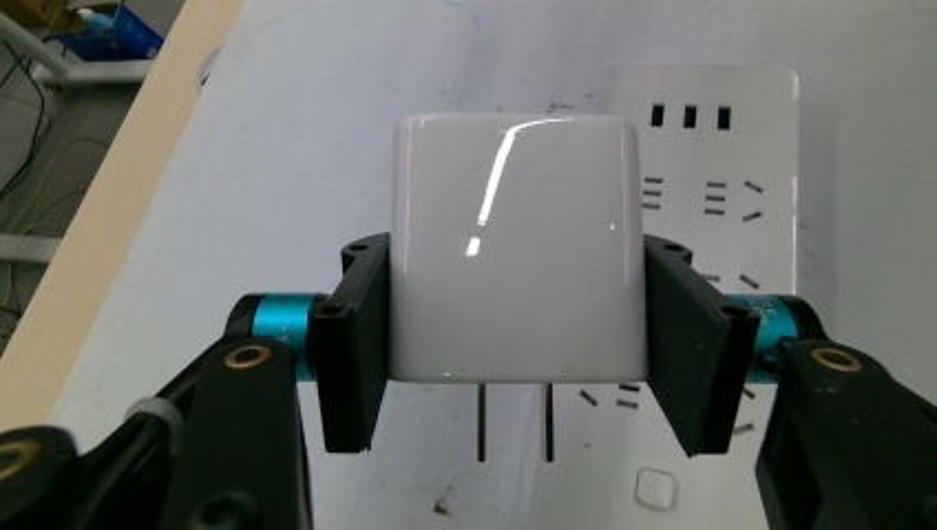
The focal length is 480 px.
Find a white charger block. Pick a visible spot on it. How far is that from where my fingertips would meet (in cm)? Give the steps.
Where the fingertips would meet: at (509, 296), depth ≈ 11.4 cm
White charger block: at (518, 248), depth ≈ 7.9 cm
Ahead = object depth - fingertip depth = 7.9 - 11.4 = -3.5 cm
Right of the fingertips ≈ -0.1 cm
Down from the fingertips ≈ -1.0 cm
Distance = √(ahead² + right² + down²) = √((-3.5)² + (-0.1)² + (-1.0)²) = 3.6 cm
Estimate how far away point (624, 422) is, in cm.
18.0
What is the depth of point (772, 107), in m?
0.209
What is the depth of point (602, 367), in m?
0.078
